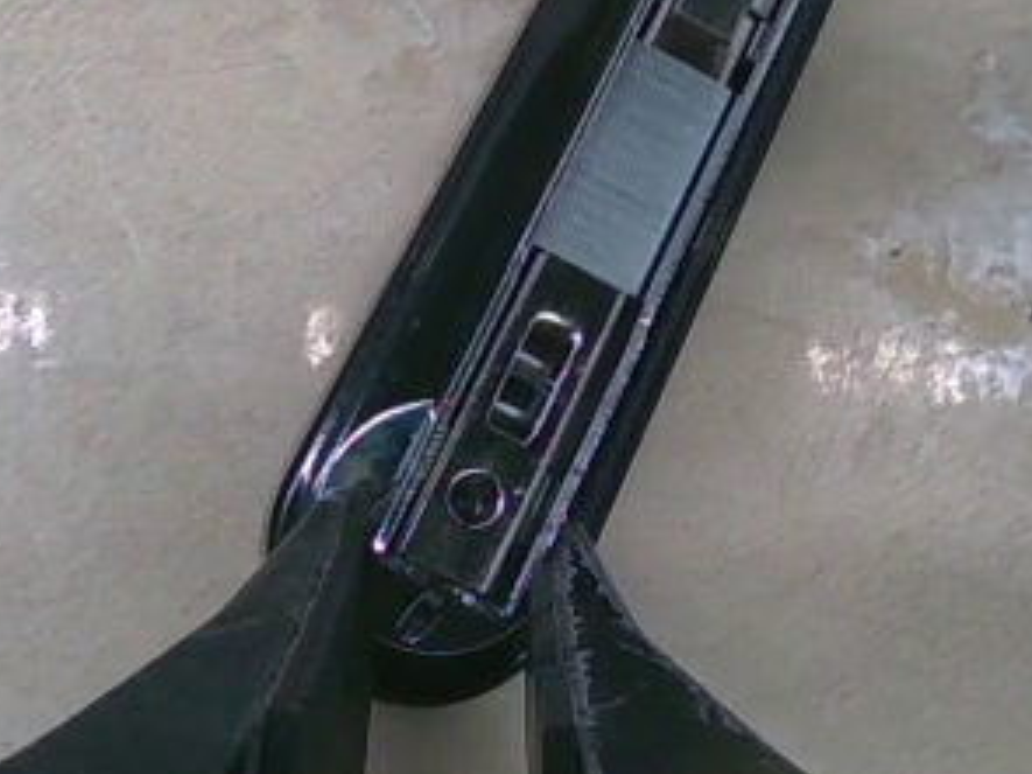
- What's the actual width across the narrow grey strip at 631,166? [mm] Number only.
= 13
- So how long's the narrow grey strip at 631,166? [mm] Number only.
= 27
